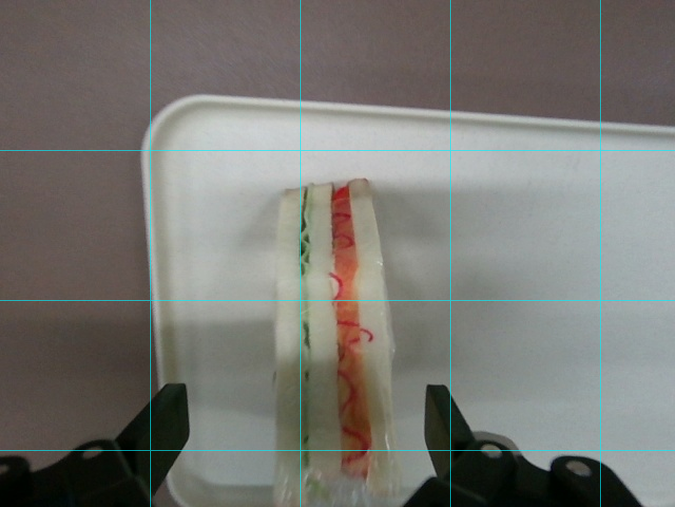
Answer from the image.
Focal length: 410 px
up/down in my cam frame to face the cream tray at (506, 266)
up

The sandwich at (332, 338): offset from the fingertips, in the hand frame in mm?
9 to the right, 23 up, 5 back

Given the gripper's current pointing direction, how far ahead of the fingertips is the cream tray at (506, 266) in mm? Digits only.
85

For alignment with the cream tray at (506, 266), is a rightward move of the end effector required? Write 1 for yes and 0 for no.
1

